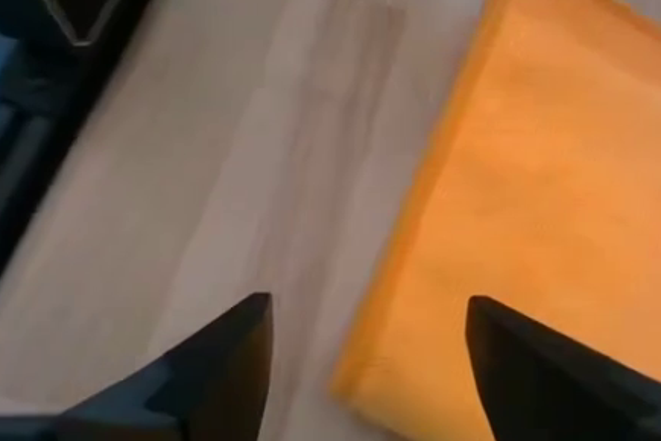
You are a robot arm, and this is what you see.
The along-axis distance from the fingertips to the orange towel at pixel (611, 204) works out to 81mm.
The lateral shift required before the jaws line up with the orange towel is 96mm to the right.
